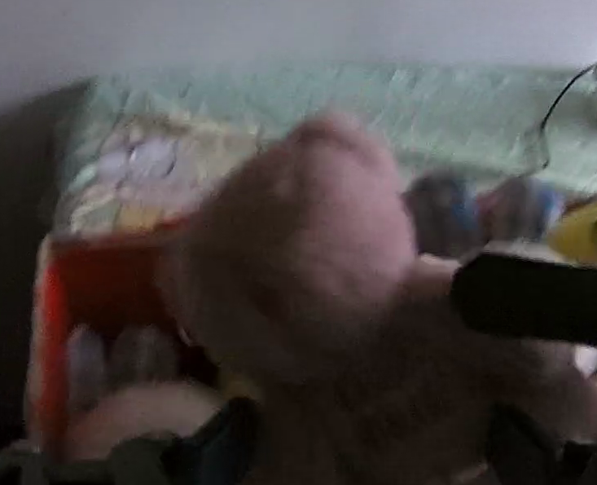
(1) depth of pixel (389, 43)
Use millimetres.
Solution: Estimated at 672 mm.
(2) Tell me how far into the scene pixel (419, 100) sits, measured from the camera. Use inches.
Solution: Approximately 24.7 in.
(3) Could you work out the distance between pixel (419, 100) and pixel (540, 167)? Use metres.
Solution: I get 0.150 m.
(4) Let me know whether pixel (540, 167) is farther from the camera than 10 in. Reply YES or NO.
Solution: YES
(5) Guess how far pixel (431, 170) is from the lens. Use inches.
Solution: About 21.0 in from the camera.
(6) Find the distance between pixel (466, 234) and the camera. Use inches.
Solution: Somewhere near 9.9 in.
